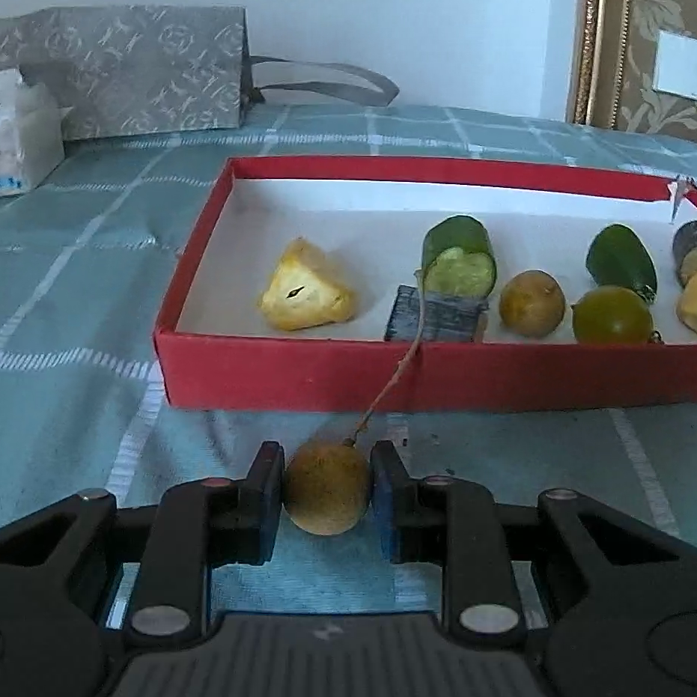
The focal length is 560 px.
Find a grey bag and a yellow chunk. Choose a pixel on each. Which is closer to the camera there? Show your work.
Grey bag: at (130, 74), depth ≈ 45.8 cm
Yellow chunk: at (306, 297), depth ≈ 21.9 cm
Comparison: 21.9 < 45.8
Closer: yellow chunk
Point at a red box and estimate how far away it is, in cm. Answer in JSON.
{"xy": [497, 368], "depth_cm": 18.1}
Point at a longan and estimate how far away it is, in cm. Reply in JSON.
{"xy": [326, 488], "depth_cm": 13.2}
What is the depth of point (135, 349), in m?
0.224
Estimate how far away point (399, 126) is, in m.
0.528
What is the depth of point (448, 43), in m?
0.714
